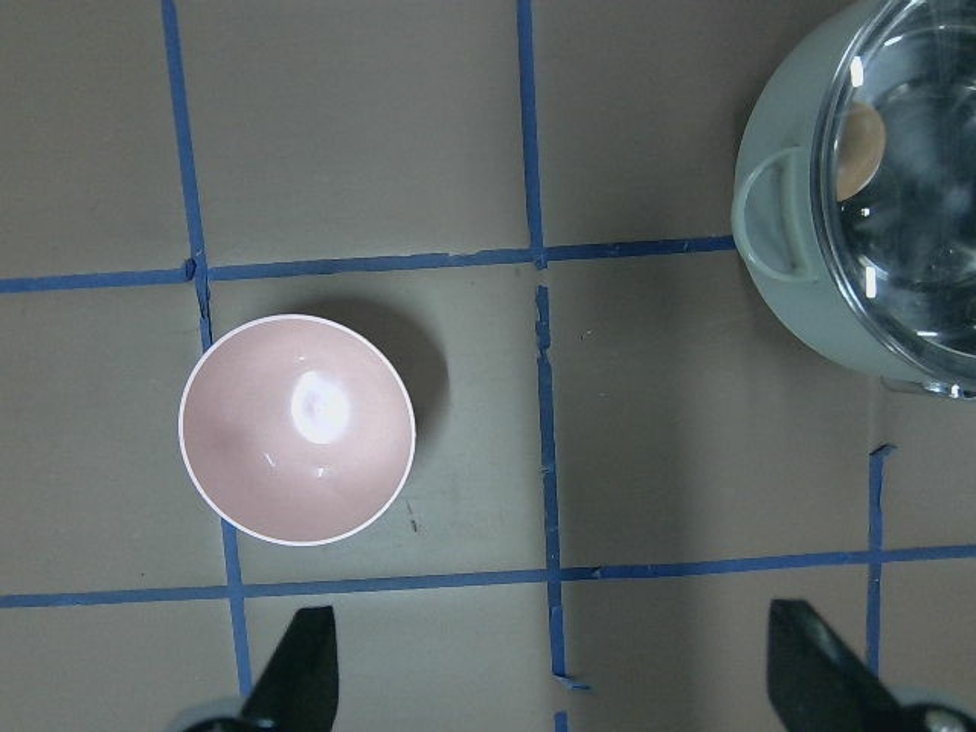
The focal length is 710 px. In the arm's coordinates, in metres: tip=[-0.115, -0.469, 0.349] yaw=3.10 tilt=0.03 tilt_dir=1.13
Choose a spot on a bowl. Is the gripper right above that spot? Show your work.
Bowl: pixel (296, 412)
Where the gripper would land: (514, 385)
Offset right in the picture ≈ -0.156 m
Offset up in the picture ≈ -0.018 m
Picture right, in the arm's axes = (cos(yaw), sin(yaw)) = (cos(3.10), sin(3.10)) = (-0.999, 0.042)
Picture up, in the arm's axes = (-sin(yaw), cos(yaw)) = (-0.042, -0.999)
Move = offset right · picture right + offset up · picture up = -0.156 · (-0.999, 0.042) + (-0.018) · (-0.042, -0.999) = (0.157, 0.011) m
Goal = tip + move = (-0.115, -0.469) + (0.157, 0.011) = (0.042, -0.458) m
Length of the move = √(0.157² + 0.011²) = 0.157 m
Lined up (within 0.02 m)? 0.157 ≥ 0.02, so no
